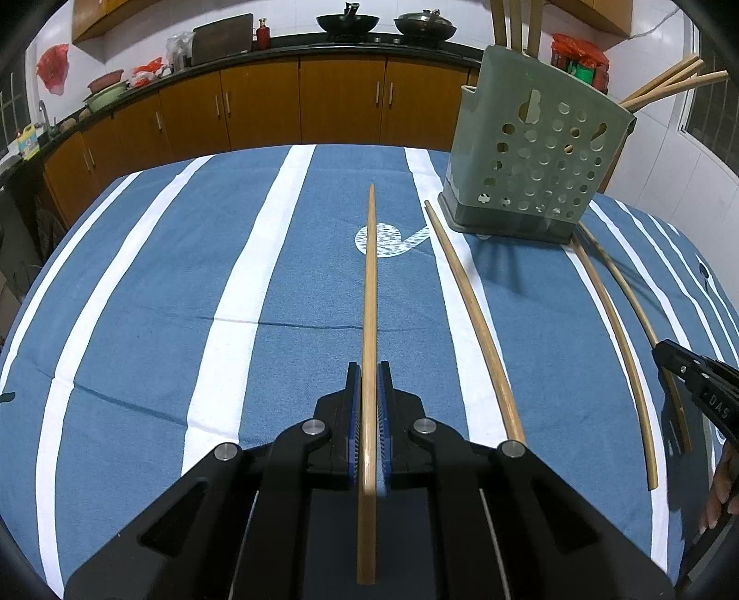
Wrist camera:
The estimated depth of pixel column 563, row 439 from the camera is 110 mm.
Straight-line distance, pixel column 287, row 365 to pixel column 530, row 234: 213 mm.
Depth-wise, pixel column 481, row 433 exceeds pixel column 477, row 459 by 47 mm.
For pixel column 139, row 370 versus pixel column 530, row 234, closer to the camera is pixel column 139, row 370.
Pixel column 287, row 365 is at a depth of 133 mm.
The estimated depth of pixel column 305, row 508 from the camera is 51 mm.
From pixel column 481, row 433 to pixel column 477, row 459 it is 54 mm.
